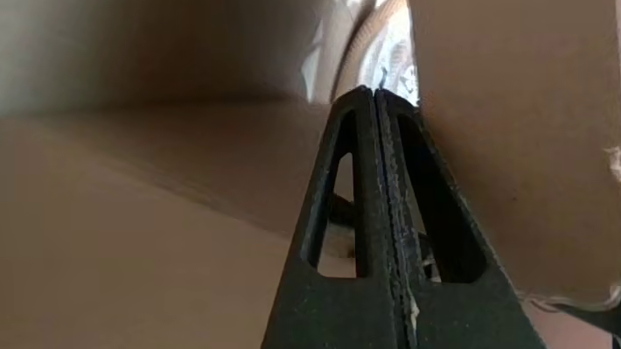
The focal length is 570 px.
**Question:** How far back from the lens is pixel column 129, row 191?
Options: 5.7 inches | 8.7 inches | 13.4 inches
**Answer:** 5.7 inches

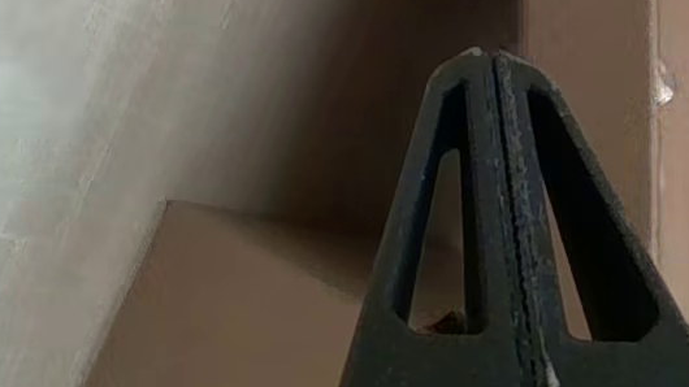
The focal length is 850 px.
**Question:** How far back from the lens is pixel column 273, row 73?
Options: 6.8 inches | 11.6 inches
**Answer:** 11.6 inches

